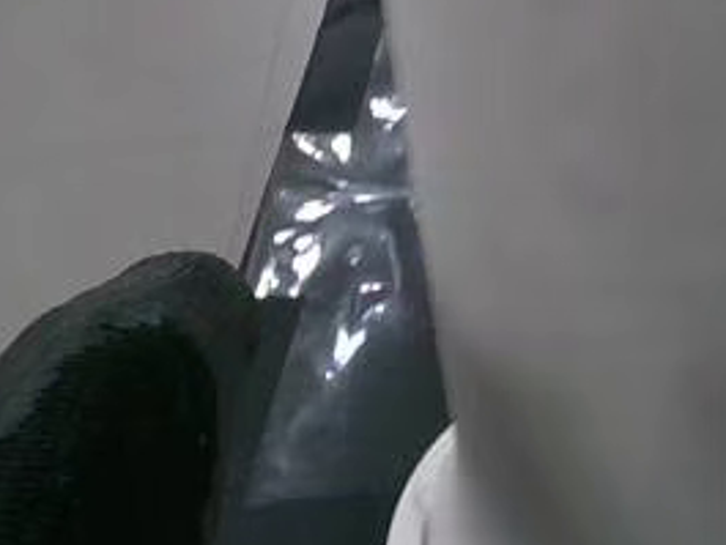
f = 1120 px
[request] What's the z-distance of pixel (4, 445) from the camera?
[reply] Roughly 0.07 meters.
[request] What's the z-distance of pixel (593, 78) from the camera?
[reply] Roughly 0.07 meters.
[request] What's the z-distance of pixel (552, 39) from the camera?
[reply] Roughly 0.07 meters.
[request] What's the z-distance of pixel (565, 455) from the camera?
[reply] Roughly 0.09 meters.
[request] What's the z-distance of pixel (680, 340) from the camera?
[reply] Roughly 0.08 meters.
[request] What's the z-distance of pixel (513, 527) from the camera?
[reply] Roughly 0.10 meters.
